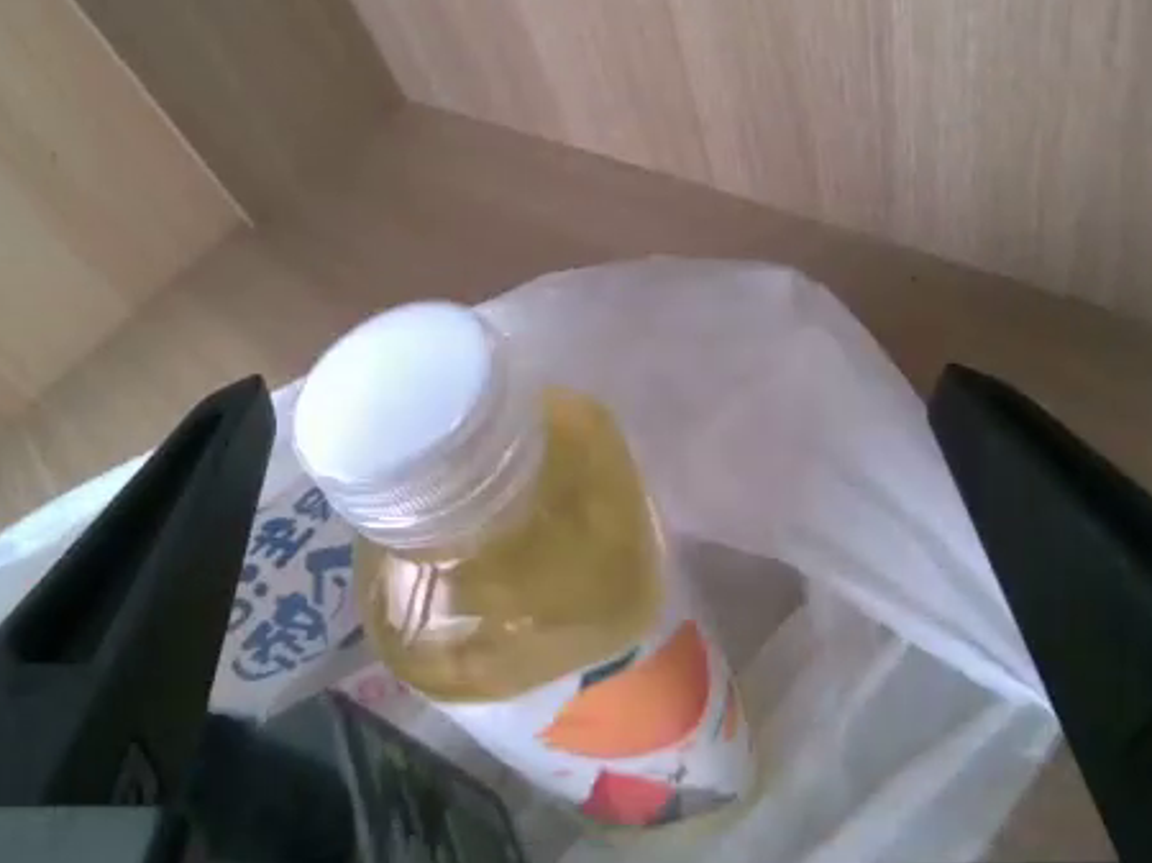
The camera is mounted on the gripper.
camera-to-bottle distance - 0.151 m
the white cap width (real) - 0.037 m
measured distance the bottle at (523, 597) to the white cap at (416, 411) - 0.041 m
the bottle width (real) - 0.060 m
